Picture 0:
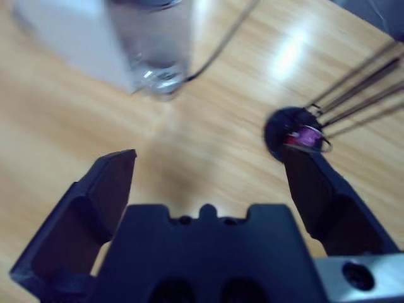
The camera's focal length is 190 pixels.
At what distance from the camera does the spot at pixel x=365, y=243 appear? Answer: 6.1 centimetres or so.
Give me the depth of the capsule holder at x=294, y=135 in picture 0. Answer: The depth is 29.6 centimetres.
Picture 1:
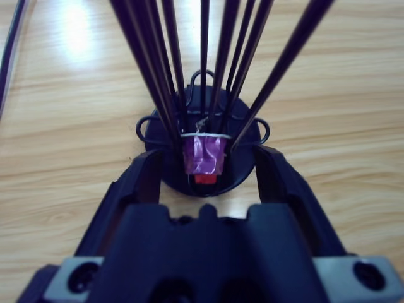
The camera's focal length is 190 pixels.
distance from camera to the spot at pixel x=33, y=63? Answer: Close to 19.2 centimetres.
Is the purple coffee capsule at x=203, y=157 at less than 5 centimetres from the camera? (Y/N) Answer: N
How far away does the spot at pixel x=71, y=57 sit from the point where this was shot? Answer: Roughly 19.6 centimetres from the viewpoint.
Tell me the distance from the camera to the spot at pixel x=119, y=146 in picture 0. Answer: Looks like 29.9 centimetres.
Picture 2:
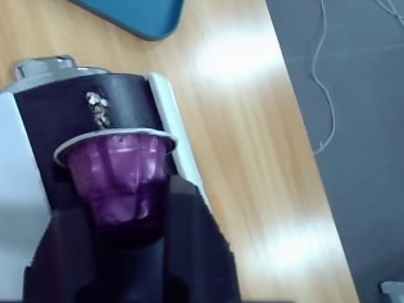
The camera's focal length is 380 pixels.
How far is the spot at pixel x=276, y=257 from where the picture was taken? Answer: About 44.4 centimetres.
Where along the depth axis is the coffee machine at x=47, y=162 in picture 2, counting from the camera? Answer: About 11.1 centimetres.
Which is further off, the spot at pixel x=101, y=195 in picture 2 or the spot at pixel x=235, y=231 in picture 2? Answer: The spot at pixel x=235, y=231 in picture 2 sits farther back.
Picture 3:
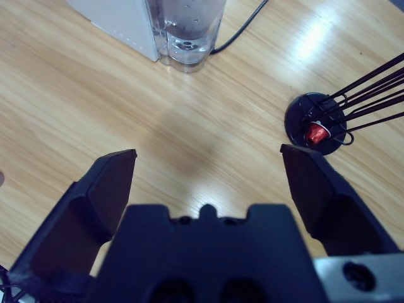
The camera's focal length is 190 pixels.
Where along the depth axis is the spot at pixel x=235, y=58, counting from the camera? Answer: Estimated at 32.3 centimetres.
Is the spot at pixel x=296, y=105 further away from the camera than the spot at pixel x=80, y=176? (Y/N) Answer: Y
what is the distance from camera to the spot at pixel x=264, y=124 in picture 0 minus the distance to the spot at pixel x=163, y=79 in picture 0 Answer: Something like 7.1 centimetres.
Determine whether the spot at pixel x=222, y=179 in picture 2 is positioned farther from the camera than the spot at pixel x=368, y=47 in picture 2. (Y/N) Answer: N
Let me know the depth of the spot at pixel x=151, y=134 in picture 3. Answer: About 29.5 centimetres from the camera.
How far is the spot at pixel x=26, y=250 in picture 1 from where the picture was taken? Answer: Maybe 15.6 centimetres.
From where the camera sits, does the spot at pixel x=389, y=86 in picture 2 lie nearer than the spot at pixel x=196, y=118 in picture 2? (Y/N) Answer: N
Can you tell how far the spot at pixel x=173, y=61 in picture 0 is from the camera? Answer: About 23.8 centimetres from the camera.
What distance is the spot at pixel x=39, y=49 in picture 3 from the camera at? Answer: Roughly 28.8 centimetres from the viewpoint.
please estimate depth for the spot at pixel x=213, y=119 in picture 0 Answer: About 32.7 centimetres from the camera.
